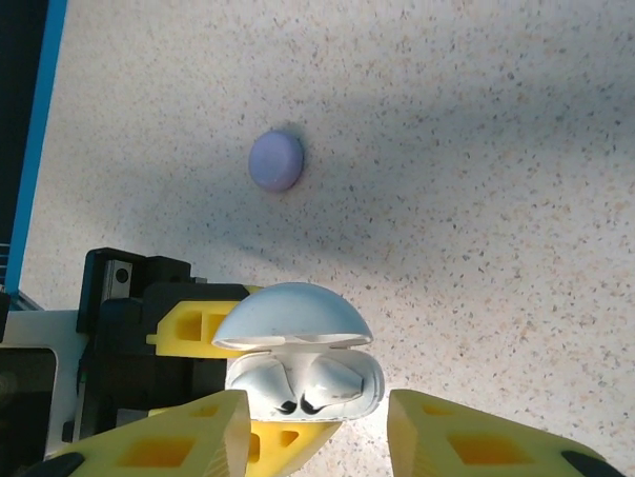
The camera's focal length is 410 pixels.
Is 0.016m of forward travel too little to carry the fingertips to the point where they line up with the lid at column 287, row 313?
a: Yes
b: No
a: Yes
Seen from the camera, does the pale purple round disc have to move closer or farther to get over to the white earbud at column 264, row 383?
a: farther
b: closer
b: closer
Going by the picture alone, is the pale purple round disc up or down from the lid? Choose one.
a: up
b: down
a: up
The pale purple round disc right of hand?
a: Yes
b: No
b: No
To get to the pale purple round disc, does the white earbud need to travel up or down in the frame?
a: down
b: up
b: up
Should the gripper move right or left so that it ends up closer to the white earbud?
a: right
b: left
b: left
